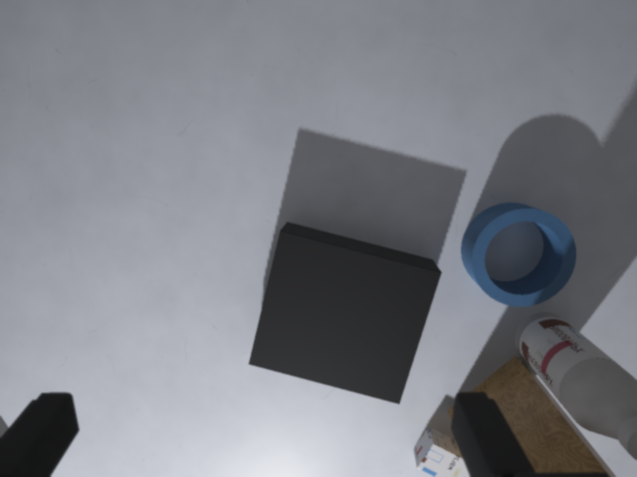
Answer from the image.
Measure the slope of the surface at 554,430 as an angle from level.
roughly 90 degrees
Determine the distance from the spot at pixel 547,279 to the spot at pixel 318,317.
roughly 23.8 cm
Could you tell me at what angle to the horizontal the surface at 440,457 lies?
roughly 0 degrees
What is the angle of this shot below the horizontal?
roughly 78 degrees
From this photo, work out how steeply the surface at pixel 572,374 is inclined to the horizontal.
roughly 90 degrees
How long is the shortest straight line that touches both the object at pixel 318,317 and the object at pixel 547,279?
roughly 3.1 cm
